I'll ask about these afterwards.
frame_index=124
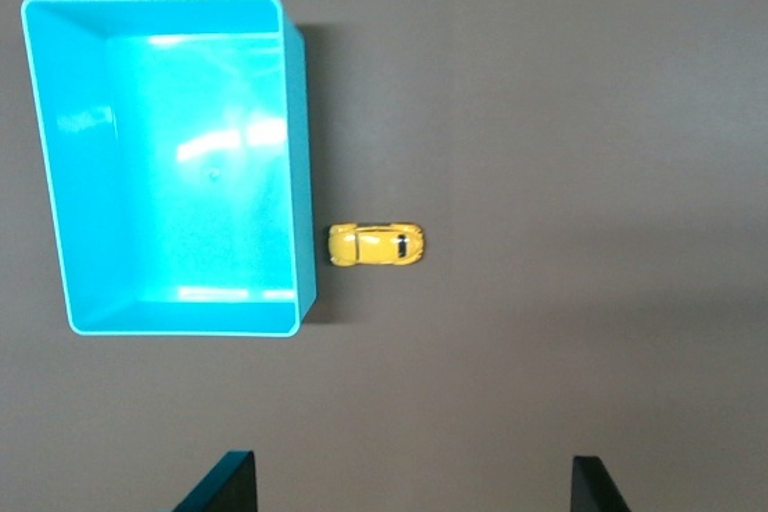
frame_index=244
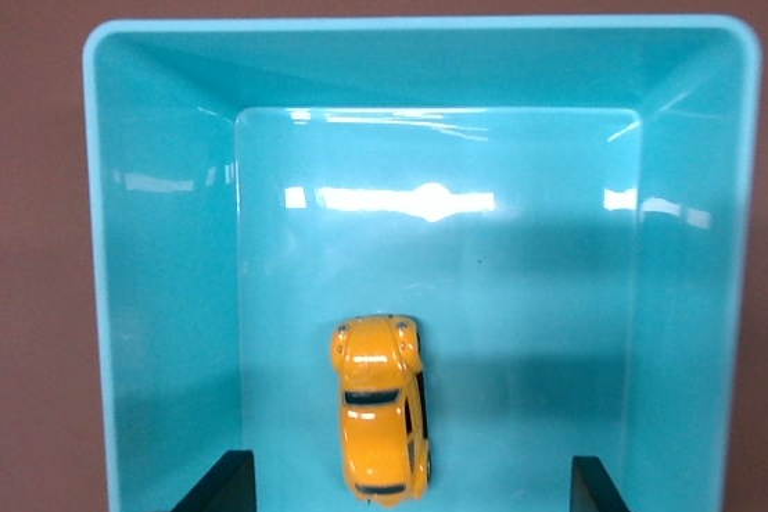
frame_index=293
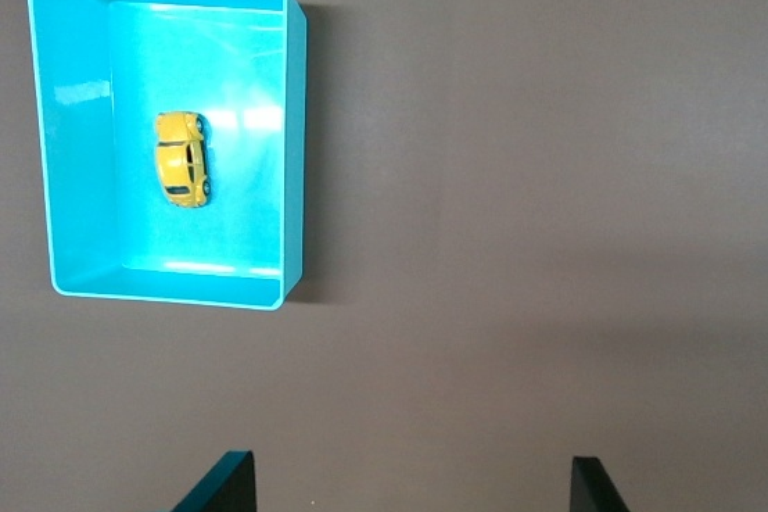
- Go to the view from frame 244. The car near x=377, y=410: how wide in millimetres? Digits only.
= 45
